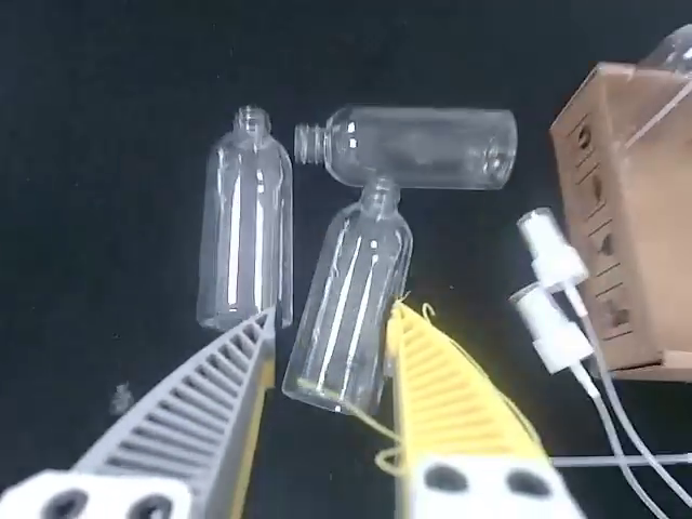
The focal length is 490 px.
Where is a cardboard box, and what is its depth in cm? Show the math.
Location: (621, 134)
Edges: (621, 65), (621, 376)
Apparent size = 376 - 65 = 311 px
Real size ~ 15.4 cm
Depth = focal length * real size / apparent size = 490 * 15.4 / 311 = 24.3 cm
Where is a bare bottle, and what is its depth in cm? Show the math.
Location: (245, 256)
Edges: (203, 218), (291, 218)
Apparent size = 291 - 203 = 88 px
Real size ~ 4.2 cm
Depth = focal length * real size / apparent size = 490 * 4.2 / 88 = 23.4 cm
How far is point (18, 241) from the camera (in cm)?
24.8
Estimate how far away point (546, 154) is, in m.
0.295
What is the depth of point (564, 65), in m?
0.328
